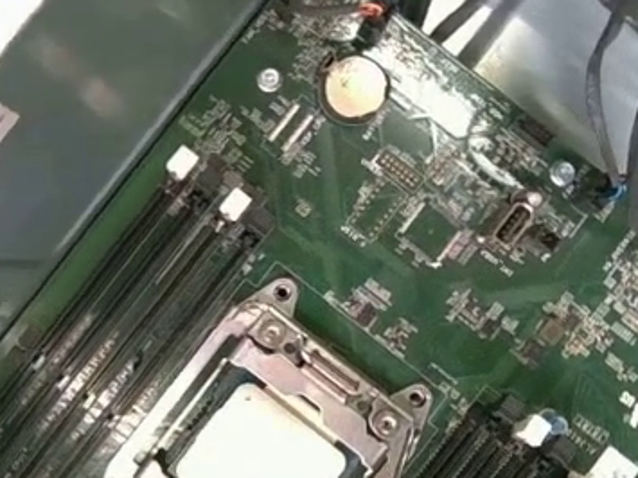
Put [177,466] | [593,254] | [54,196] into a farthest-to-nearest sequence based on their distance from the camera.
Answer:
[593,254] → [177,466] → [54,196]

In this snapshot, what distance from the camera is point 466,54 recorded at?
10.10 inches

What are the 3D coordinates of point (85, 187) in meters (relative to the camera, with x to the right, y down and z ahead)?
(-0.068, -0.015, 0.203)

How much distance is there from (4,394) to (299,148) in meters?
0.12

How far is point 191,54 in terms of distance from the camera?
0.679 ft

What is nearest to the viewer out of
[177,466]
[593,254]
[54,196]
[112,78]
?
[112,78]

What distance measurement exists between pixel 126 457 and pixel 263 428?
4.6cm

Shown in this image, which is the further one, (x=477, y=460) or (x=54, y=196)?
(x=477, y=460)

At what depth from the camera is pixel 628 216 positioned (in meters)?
0.25

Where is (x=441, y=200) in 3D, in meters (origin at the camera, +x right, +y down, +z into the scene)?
(0.039, -0.013, 0.240)

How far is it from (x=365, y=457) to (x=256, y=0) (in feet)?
0.49

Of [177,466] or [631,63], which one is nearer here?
[177,466]

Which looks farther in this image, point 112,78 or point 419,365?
point 419,365

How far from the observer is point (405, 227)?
0.24 metres

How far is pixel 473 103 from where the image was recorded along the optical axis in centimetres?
24.2

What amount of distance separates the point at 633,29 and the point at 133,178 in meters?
0.18

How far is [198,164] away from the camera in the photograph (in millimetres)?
229

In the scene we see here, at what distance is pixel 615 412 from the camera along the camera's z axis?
0.24 m

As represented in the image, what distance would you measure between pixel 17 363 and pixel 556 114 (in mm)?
201

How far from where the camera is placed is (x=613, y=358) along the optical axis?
24.4cm

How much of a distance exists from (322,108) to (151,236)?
2.74 inches

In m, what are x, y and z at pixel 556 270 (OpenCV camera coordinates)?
(0.077, 0.010, 0.243)

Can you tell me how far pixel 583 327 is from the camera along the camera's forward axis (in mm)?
244
